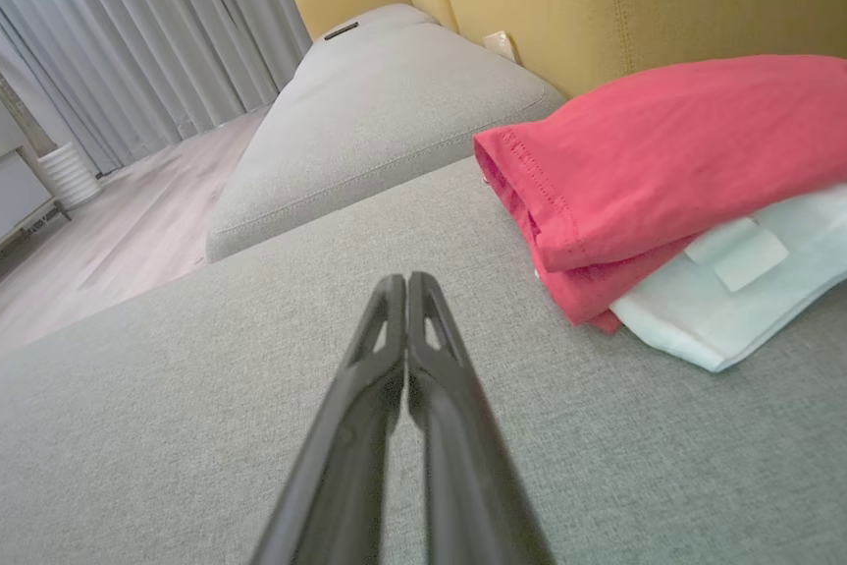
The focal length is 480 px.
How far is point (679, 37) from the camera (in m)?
0.525
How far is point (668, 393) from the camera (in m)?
0.183
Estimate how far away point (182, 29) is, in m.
3.458
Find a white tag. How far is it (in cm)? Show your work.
Location: (738, 249)
Edge pixels: (719, 226), (755, 278)
Size in pixels = sqrt((755 - 719)**2 + (278 - 226)**2) = 63 px
Physical size ~ 2.4 cm
Distance = focal length * physical size / size in pixels = 480 * 2.4 / 63 = 18.3 cm
